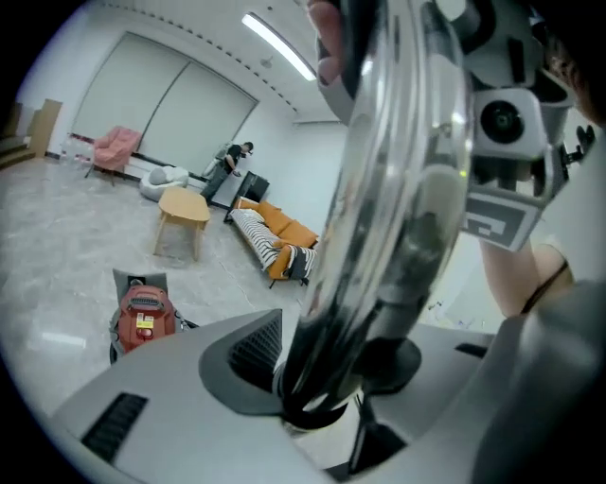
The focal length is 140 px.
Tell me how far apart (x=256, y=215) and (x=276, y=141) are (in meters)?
2.097

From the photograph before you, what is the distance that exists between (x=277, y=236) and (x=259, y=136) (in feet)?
8.148

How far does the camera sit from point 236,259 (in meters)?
1.675

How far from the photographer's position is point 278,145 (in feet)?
10.080

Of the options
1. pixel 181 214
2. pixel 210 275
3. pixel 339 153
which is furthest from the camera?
pixel 339 153

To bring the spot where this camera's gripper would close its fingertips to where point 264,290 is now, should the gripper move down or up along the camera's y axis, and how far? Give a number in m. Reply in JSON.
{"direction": "down", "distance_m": 0.482}

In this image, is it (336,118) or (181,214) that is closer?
(181,214)

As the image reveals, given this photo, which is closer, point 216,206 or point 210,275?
point 210,275

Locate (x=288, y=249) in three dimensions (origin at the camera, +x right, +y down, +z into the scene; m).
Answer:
(-0.173, 0.080, 1.418)

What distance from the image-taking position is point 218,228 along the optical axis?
2130 millimetres

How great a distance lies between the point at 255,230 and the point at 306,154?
1850mm

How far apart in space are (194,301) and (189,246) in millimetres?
771

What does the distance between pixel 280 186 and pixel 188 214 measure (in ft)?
6.703

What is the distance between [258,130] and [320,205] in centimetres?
235.1

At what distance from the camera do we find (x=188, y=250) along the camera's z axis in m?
1.292

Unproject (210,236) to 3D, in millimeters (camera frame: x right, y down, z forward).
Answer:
(-1313, -59, 1771)

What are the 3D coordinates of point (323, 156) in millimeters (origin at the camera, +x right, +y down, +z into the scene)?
(313, -1510, 2323)

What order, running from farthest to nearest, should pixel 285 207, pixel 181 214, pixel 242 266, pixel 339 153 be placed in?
pixel 285 207, pixel 339 153, pixel 242 266, pixel 181 214

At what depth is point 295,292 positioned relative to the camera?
5.744 ft

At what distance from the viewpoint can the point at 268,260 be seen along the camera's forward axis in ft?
4.887

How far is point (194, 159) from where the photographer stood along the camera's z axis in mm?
2278

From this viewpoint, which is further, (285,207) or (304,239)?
(285,207)

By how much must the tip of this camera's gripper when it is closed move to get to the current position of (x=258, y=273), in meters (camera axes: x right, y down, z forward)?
(-0.583, 0.350, 1.583)

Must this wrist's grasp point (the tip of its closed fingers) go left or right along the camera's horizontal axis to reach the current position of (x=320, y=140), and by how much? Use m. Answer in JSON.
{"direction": "right", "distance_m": 0.279}

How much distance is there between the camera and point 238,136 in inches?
98.05

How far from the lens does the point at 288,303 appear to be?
146.6cm

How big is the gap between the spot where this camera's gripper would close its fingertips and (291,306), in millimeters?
1500
